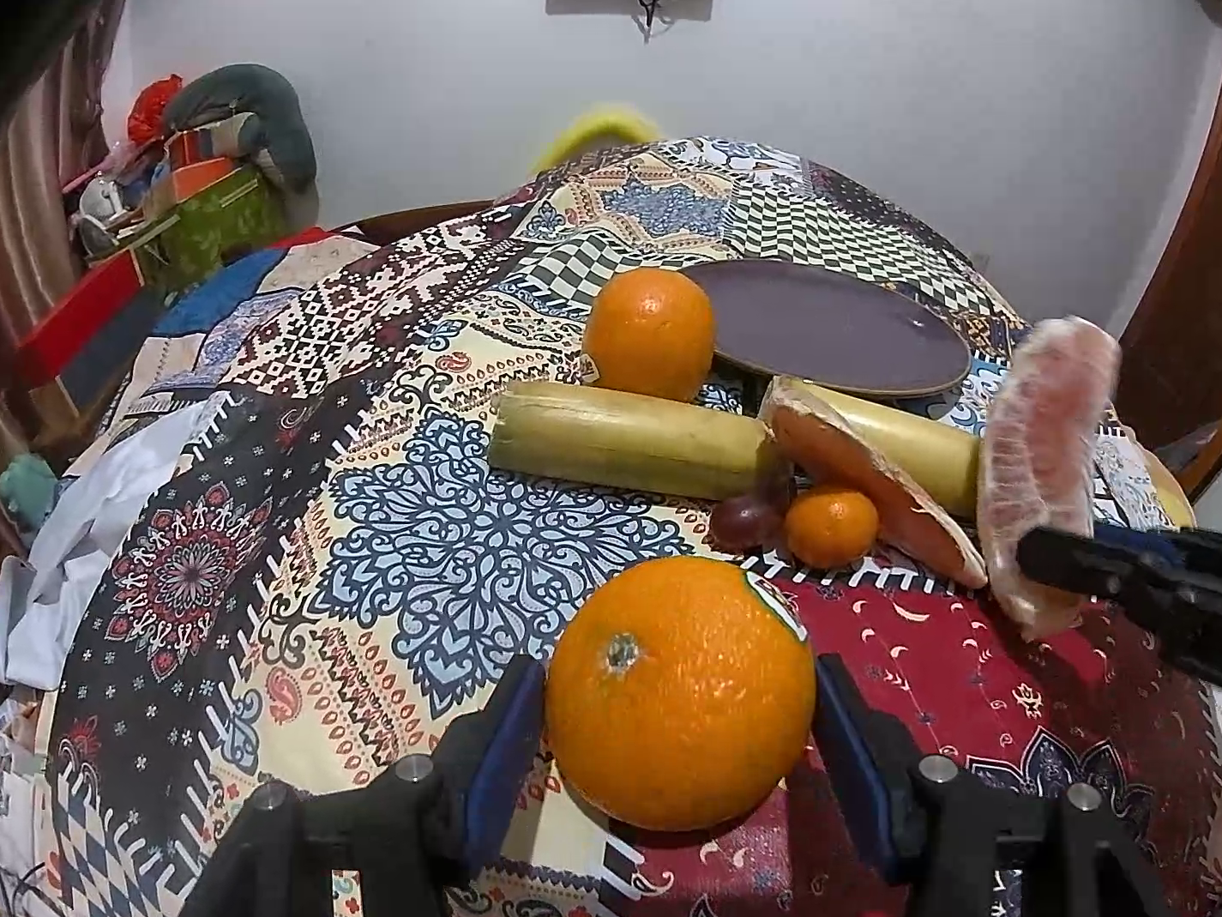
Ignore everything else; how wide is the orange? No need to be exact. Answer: Approximately 6 centimeters
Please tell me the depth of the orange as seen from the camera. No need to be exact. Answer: Approximately 9 centimeters
